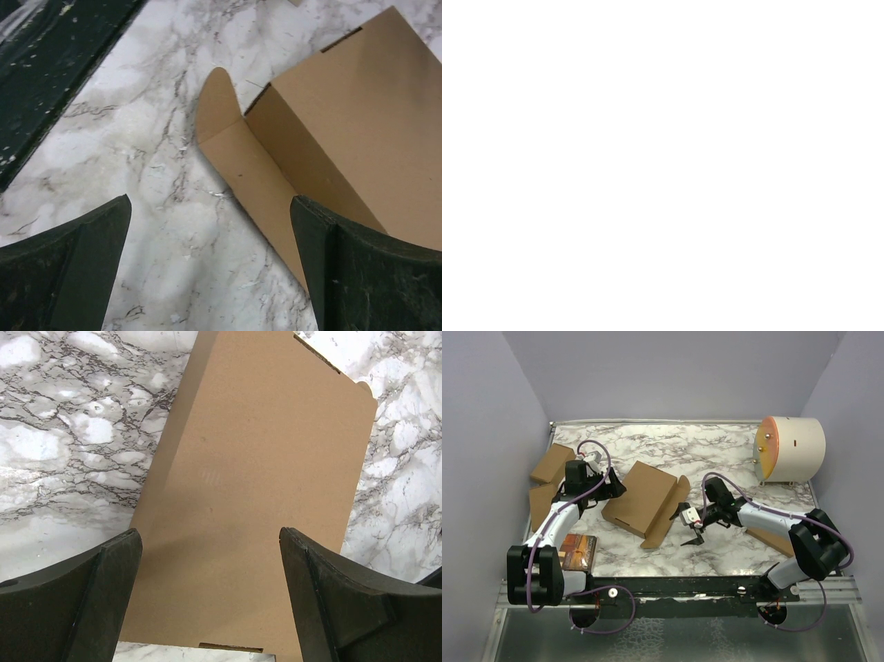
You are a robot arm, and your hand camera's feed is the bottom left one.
Fingertips to the box located at <255, 469>, what's the distance? Answer in a sentence. The box located at <255, 469> lies roughly 8.0 centimetres from the fingertips.
